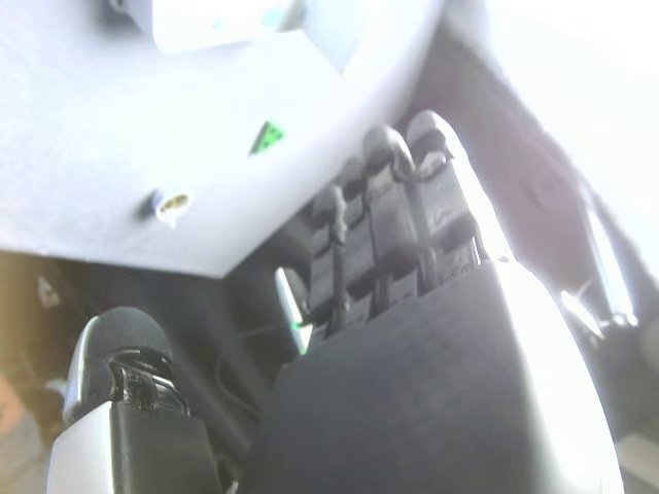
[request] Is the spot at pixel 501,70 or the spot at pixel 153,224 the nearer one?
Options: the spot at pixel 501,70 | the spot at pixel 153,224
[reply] the spot at pixel 153,224
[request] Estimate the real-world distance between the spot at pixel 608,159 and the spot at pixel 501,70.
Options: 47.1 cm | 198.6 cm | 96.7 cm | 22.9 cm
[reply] 22.9 cm
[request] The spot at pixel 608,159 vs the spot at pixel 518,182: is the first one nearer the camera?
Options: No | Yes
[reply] Yes
